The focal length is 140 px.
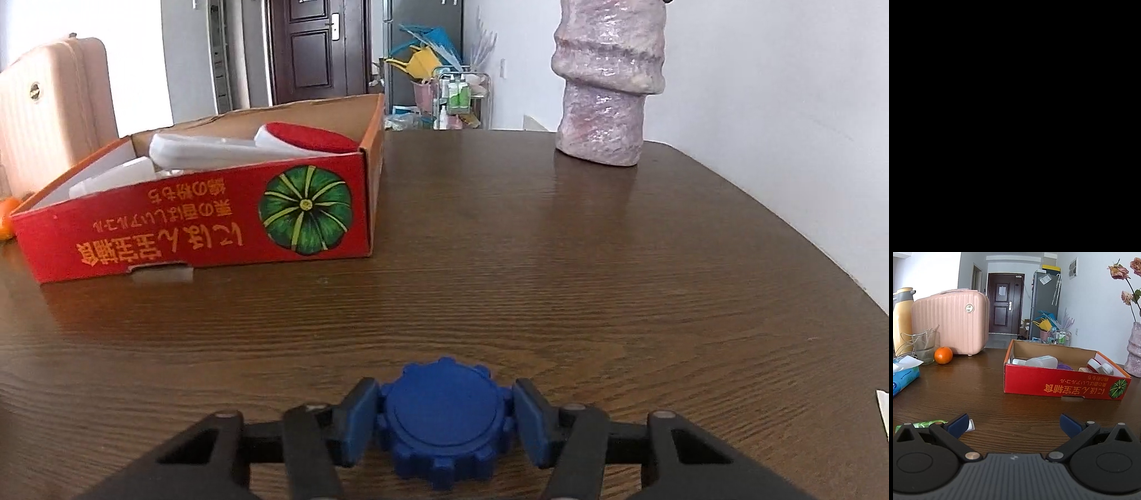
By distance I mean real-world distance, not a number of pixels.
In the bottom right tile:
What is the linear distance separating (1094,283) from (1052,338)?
3.578 feet

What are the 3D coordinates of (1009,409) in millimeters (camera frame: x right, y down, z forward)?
(-14, 63, 267)

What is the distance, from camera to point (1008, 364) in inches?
11.05

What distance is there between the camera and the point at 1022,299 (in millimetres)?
4144

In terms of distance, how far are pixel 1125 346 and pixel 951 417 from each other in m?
1.127

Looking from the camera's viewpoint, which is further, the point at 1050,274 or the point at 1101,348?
the point at 1050,274

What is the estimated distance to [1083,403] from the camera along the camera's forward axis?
297 mm

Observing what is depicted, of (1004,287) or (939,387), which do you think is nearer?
(939,387)

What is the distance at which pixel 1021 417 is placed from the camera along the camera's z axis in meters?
0.251

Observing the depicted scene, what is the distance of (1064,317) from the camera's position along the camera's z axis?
7.573ft

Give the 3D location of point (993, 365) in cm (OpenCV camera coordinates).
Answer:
(-7.4, -3.2, 44.3)

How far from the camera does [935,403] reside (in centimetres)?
25.6

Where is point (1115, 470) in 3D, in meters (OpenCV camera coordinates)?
(0.043, 0.040, 0.040)

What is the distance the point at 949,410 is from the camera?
24.5 cm

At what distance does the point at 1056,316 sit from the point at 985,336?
2.723m

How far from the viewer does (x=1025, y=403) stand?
0.936ft

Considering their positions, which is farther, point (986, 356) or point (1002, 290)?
point (1002, 290)

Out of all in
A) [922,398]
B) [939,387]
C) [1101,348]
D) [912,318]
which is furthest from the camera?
[1101,348]

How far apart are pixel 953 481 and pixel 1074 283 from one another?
2.428 metres

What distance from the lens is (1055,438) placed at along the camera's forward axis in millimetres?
209

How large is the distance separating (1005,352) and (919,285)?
3.021m

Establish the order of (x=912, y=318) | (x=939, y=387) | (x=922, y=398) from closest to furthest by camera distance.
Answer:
(x=922, y=398), (x=939, y=387), (x=912, y=318)

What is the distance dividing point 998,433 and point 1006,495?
18.6 centimetres
